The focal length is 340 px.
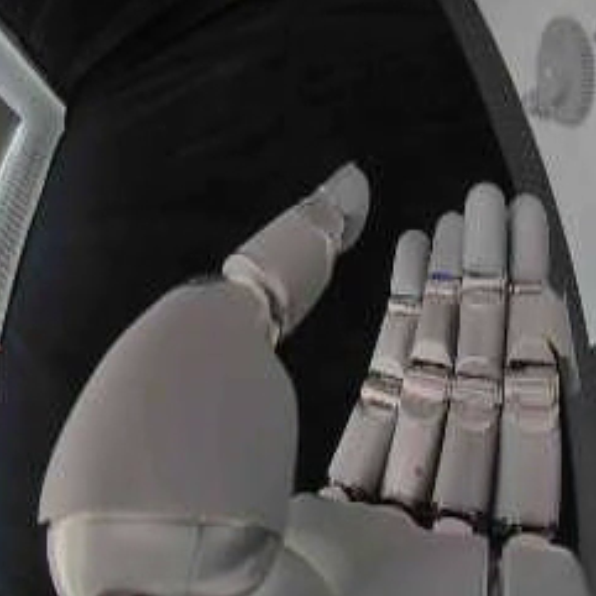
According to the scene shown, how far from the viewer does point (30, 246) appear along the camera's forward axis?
4.162 ft

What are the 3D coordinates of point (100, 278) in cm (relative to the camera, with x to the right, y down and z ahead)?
(-67.5, -5.6, 104.7)

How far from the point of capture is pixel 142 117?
1188 millimetres

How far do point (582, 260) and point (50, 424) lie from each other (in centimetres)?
138.7

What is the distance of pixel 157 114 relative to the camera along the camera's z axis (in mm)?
1157

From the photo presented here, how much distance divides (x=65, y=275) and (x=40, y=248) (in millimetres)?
280

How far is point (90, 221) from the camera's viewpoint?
1.143 metres

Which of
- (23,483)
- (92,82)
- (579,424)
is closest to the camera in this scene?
(579,424)

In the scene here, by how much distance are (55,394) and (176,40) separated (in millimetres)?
1181

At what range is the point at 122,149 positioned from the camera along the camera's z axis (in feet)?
3.880

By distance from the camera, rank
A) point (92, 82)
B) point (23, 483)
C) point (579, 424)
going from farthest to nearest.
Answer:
point (92, 82) → point (23, 483) → point (579, 424)

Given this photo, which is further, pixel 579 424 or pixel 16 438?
pixel 16 438

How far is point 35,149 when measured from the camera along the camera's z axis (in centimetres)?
130.1

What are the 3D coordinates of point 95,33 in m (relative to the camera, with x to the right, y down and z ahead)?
(-0.871, -0.903, 1.135)

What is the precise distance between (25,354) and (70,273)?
34.8 centimetres

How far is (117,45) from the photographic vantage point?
1.194 meters

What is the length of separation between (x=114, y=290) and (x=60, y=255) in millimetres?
403

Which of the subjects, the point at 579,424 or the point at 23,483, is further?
the point at 23,483

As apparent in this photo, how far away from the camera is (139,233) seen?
1.031 metres

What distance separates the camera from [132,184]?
1.105 metres

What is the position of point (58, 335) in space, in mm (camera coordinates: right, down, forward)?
(-878, 105, 1061)

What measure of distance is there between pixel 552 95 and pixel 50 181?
1811 mm

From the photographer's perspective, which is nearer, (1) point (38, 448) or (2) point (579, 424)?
(2) point (579, 424)
